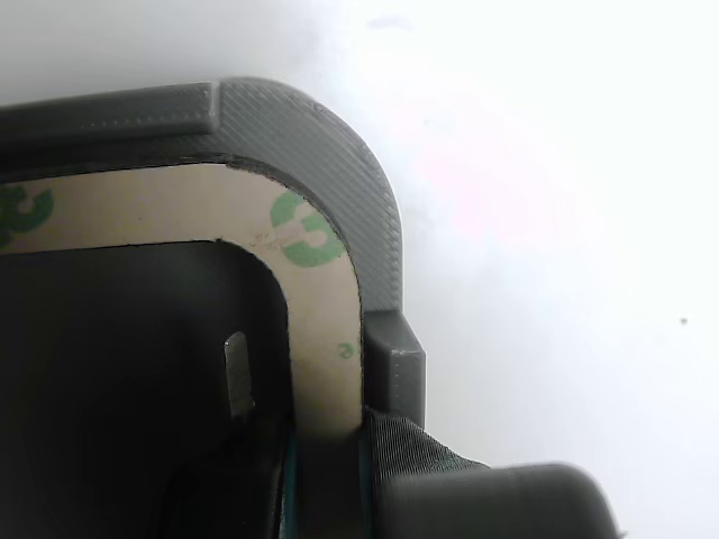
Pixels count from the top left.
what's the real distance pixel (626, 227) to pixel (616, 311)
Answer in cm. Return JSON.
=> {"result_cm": 2.5}
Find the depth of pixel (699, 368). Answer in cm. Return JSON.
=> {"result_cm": 22.2}
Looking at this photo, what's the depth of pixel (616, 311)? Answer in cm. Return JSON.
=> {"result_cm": 21.1}
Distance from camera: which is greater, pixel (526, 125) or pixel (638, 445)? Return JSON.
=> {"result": "pixel (638, 445)"}
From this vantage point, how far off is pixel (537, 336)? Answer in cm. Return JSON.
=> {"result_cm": 20.9}
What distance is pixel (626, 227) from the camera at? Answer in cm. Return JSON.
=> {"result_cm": 20.4}
